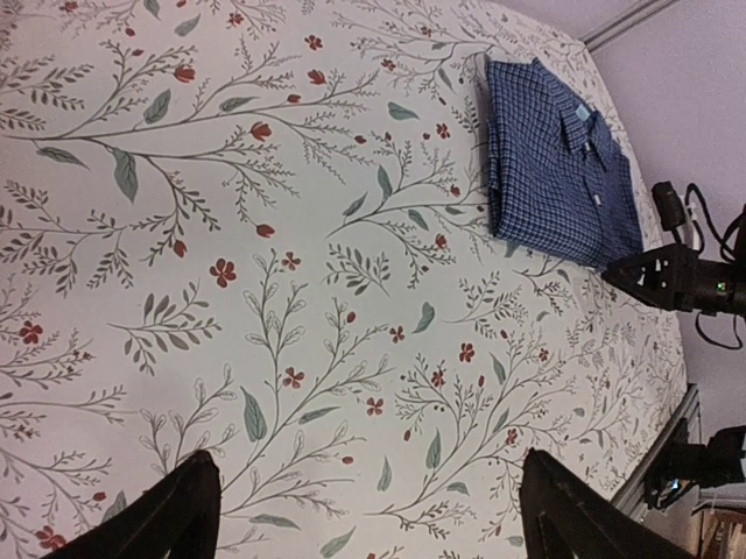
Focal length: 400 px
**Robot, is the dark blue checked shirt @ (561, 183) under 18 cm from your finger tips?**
no

